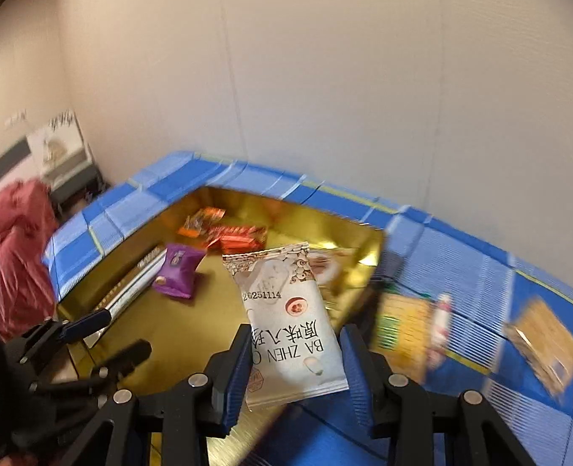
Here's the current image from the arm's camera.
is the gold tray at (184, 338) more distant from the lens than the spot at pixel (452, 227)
nope
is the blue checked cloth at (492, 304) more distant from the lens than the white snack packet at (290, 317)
yep
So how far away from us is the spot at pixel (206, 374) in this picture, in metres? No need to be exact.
around 0.08m
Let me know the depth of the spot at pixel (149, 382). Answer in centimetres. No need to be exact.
around 19cm
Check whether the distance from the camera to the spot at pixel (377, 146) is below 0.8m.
yep
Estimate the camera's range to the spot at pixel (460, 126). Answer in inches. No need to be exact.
around 11in
